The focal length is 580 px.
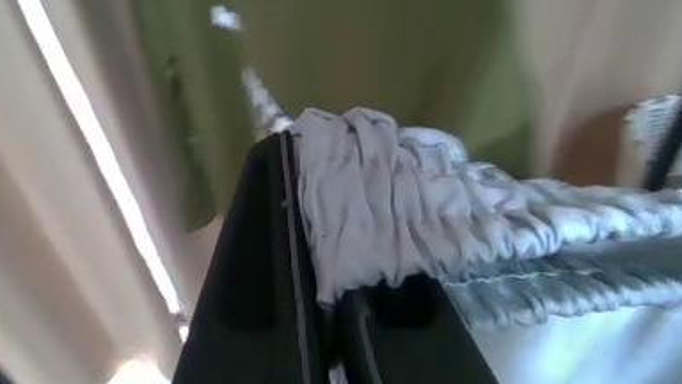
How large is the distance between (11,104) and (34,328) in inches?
15.89

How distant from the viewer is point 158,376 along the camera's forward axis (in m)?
1.00

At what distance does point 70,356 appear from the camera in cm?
88.7

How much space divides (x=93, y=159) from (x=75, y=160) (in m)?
0.02

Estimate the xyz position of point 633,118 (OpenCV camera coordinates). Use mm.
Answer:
(404, -104, 873)

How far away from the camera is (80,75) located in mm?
515

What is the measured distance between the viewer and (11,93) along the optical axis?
1.740ft

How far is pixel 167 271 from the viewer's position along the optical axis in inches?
30.38

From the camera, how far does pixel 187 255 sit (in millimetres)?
759

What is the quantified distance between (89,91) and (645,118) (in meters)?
0.74

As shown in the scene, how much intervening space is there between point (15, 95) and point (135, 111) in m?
0.12

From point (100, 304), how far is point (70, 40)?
0.50 metres

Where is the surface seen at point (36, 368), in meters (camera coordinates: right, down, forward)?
(-0.475, 0.277, 0.843)

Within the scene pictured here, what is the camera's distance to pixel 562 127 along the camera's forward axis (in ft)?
2.85

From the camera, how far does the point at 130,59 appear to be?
52.8 centimetres

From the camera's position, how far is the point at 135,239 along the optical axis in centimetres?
70.4

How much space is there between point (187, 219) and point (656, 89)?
68.5 centimetres

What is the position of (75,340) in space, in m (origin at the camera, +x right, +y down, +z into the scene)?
(-0.427, 0.239, 0.878)
